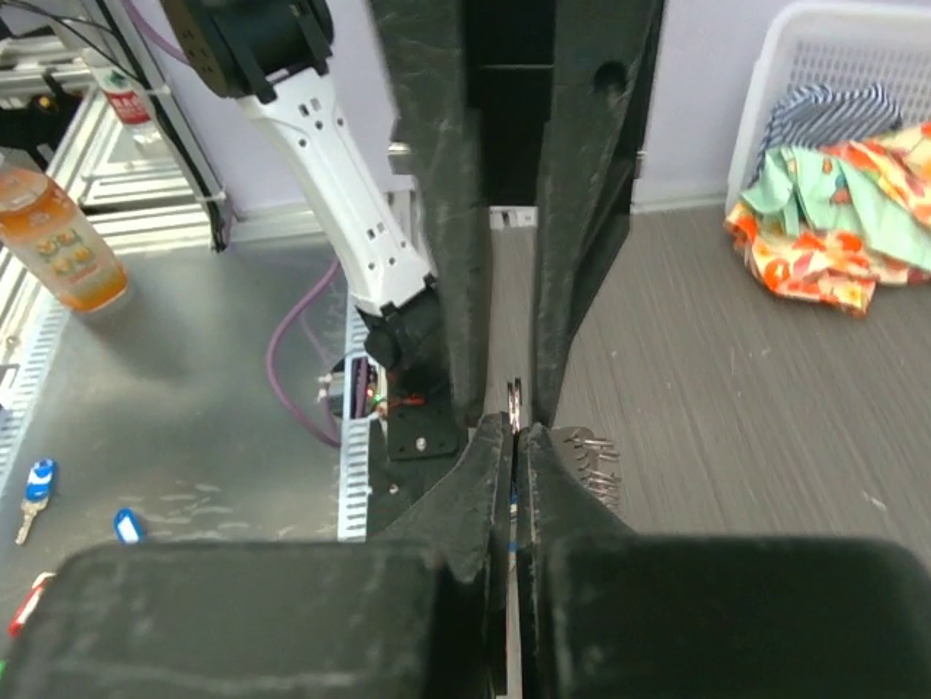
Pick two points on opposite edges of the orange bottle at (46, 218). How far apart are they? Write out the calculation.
Physical span ≈ 7.9 cm
Opposite edges: (11, 250), (69, 197)
Span in the image = √((69 - 11)² + (250 - 197)²) = 79 px
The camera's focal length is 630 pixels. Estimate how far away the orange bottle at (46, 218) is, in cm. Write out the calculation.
Distance from the camera = focal length · physical span / span in the image = 630 · 7.9 / 79 = 63.0 cm
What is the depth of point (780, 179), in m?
0.714
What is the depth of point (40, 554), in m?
0.578
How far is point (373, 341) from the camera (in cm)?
57.0
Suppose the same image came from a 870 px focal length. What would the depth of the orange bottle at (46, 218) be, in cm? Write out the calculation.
Distance from the camera = focal length · physical span / span in the image = 870 · 7.9 / 79 = 87.0 cm
